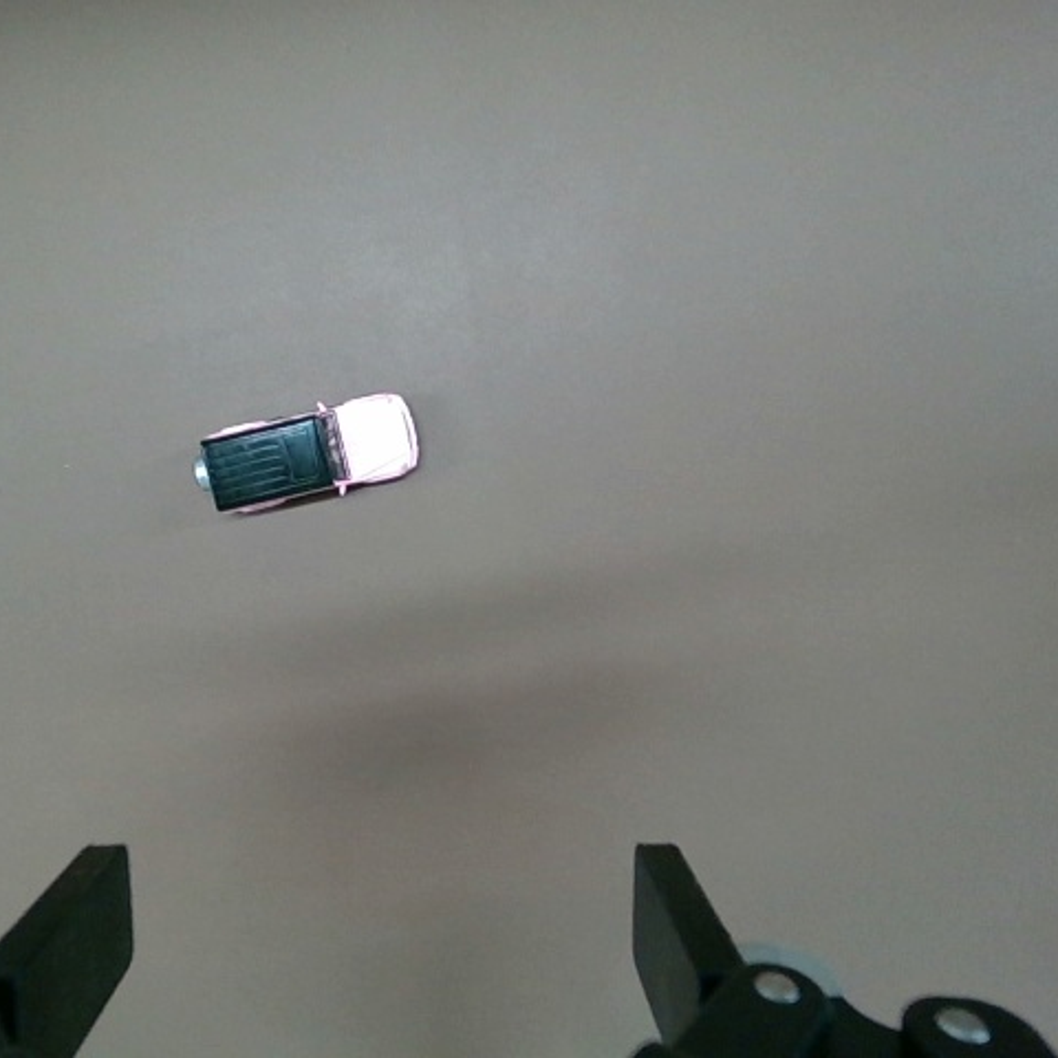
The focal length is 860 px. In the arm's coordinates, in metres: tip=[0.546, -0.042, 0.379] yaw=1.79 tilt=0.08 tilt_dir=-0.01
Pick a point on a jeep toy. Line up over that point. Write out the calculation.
Jeep toy: at (307, 455)
Where the gripper would land: (433, 537)
Error right in the image ≈ -0.074 m
Error up in the image ≈ 0.055 m
Image right, in the arm's axes = (cos(yaw), sin(yaw)) = (cos(1.79), sin(1.79)) = (-0.217, 0.976)
Image up, in the arm's axes = (-sin(yaw), cos(yaw)) = (-0.976, -0.217)
Move = error right · image right + error up · image up = -0.074 · (-0.217, 0.976) + 0.055 · (-0.976, -0.217) = (-0.038, -0.084) m
New position = tip + move = (0.546, -0.042) + (-0.038, -0.084) = (0.508, -0.126) m
Length of the move = √((-0.038)² + (-0.084)²) = 0.092 m
Lined up before moving (within 0.02 m)? 0.092 ≥ 0.02, so no
